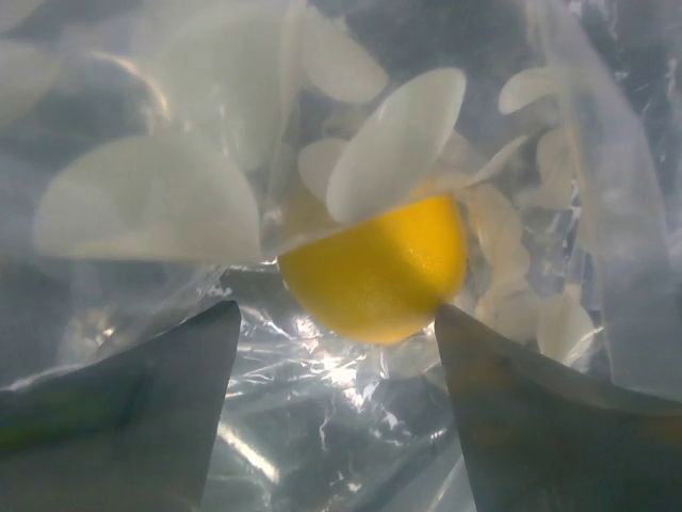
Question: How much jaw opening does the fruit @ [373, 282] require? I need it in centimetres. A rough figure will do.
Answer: 6 centimetres

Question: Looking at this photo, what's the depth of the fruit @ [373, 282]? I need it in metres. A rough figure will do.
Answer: 0.13 metres

